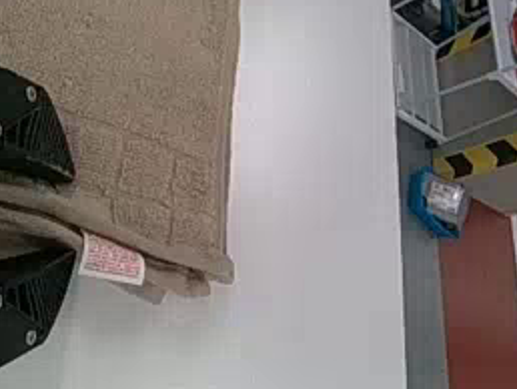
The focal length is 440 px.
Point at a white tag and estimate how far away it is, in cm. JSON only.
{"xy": [113, 259], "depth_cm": 19.4}
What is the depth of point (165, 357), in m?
0.224
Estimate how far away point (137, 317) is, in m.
0.220
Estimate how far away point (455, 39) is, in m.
2.157
